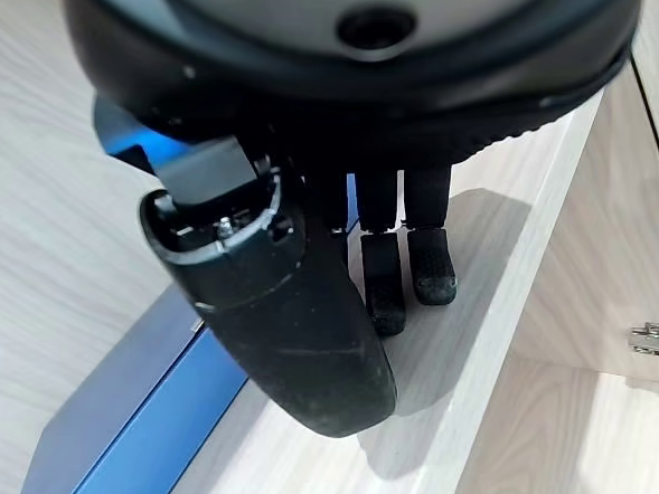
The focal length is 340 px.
- Which object has the greater depth, the spot at (120, 305) or the spot at (325, 352)?
- the spot at (120, 305)
- I want to know how far the spot at (299, 411) is from the camera. Report lengths in inches.
- about 2.9 in
- Which lies at a shorter distance from the camera: the spot at (591, 428) or the spot at (492, 112)?
- the spot at (492, 112)
- How far does the camera sit from the spot at (223, 484)? Report lengths in inches.
- about 5.4 in
- Say the depth of the spot at (614, 273). Report lengths in inches.
- about 10.0 in
